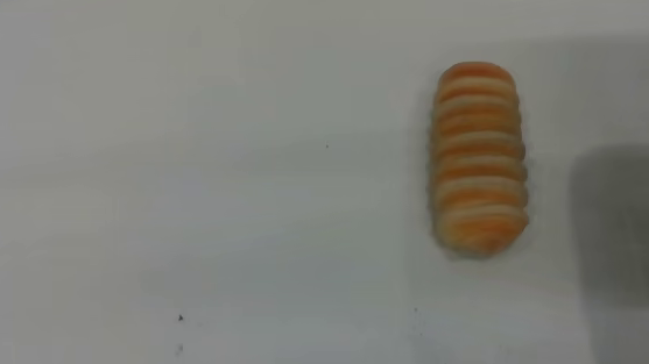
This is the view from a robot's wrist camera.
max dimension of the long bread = 14.5 centimetres
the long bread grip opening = 6.6 centimetres
